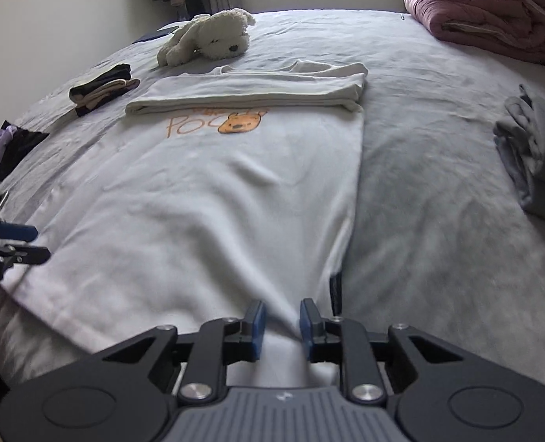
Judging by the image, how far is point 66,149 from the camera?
15.03 inches

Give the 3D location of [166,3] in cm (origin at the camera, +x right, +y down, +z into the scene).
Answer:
(-99.6, -203.4, 201.4)

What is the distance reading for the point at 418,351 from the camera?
0.065 m

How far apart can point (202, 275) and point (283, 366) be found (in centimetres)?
7.8

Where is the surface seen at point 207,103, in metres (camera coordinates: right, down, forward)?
(-0.088, -0.160, 0.367)

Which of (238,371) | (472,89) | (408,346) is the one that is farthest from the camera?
(472,89)

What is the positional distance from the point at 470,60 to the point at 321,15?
0.764 metres

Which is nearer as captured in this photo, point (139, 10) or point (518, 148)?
point (518, 148)

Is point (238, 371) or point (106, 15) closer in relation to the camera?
point (238, 371)

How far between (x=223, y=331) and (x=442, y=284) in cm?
13.4

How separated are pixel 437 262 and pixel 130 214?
240 millimetres

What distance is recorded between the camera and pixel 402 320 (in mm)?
141

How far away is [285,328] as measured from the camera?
14.8 centimetres

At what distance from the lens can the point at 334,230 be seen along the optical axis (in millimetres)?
187

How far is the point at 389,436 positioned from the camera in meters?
0.038

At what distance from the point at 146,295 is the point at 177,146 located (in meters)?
0.185

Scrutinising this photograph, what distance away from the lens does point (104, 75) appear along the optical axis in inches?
21.36

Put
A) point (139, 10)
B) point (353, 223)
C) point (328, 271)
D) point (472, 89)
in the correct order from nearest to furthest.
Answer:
point (328, 271) < point (353, 223) < point (472, 89) < point (139, 10)

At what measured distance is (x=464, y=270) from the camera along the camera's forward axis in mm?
154

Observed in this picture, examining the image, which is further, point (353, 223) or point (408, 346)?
point (353, 223)

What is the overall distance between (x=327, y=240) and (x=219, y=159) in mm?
140

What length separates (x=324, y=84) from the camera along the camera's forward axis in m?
0.355

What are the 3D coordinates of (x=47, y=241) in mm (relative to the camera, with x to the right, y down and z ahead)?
(-228, 17, 231)
